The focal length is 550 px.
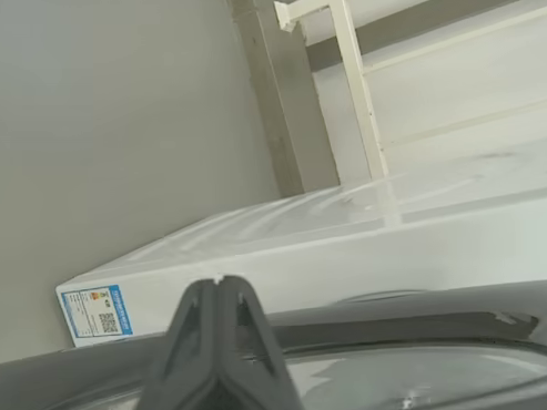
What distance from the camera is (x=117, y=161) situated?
33.00 inches

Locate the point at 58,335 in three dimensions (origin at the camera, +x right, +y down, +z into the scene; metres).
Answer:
(-0.281, 0.171, 0.688)

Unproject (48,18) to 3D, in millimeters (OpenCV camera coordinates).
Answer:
(-330, -274, 763)

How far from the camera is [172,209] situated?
0.940m

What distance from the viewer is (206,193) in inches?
40.96

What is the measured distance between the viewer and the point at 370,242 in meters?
0.473

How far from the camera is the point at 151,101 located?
93.8 cm

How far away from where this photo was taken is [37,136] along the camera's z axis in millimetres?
713

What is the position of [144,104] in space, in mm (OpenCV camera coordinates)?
(-223, -173, 920)

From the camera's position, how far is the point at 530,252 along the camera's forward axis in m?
0.423

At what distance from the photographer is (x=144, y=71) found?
3.063 feet

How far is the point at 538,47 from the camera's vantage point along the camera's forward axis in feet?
3.512
